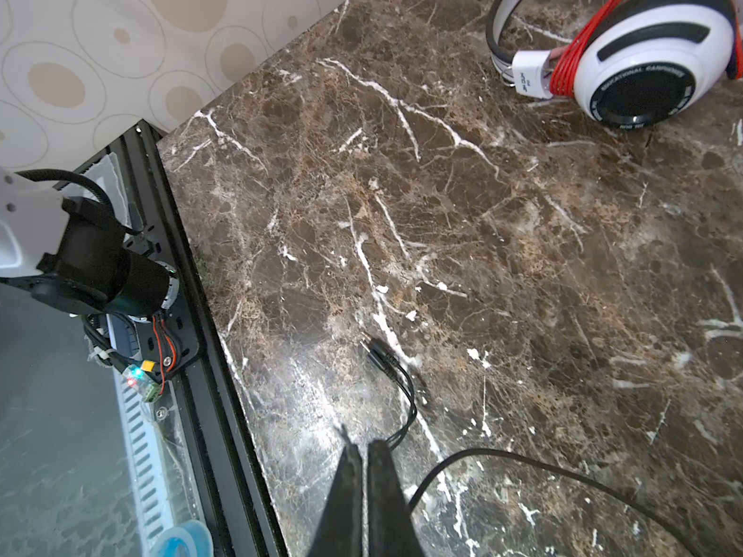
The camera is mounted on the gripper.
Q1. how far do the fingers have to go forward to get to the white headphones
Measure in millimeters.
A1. 213

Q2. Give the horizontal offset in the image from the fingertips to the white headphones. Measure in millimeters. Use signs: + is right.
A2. 211

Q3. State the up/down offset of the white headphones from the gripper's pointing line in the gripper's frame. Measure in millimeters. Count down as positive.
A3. -119

